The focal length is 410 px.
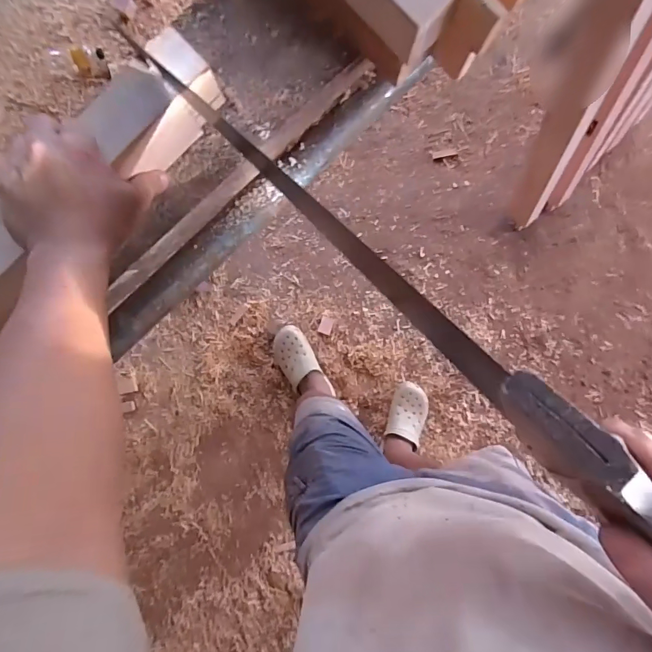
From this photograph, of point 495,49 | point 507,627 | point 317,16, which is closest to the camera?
point 507,627

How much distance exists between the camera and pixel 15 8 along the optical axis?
4.036ft

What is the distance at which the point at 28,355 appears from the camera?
0.880ft

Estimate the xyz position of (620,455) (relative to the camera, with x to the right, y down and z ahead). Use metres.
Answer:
(0.152, 0.066, 0.213)

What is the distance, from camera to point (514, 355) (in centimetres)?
125.0

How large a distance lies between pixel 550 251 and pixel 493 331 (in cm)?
28.7

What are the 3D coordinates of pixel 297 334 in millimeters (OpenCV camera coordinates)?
(-85, 24, 1223)

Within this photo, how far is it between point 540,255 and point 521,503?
953 millimetres

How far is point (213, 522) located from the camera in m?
1.276

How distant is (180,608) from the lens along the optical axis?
1.269 metres

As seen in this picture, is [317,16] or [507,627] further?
[317,16]

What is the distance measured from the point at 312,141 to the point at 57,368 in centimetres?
36.0

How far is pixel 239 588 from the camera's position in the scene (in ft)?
4.162

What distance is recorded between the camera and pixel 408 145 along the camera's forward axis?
123.6 centimetres

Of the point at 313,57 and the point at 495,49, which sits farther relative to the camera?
the point at 495,49

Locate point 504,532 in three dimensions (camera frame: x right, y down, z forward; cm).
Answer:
(16.0, 18.4, 37.1)

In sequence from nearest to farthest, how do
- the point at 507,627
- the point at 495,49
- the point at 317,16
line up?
1. the point at 507,627
2. the point at 317,16
3. the point at 495,49

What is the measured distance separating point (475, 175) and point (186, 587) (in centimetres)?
152.3

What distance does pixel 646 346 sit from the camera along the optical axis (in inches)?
48.40

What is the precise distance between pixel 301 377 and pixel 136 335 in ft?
2.408

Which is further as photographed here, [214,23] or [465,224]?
[465,224]

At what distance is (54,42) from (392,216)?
3.688 ft

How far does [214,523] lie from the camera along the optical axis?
1.277 meters
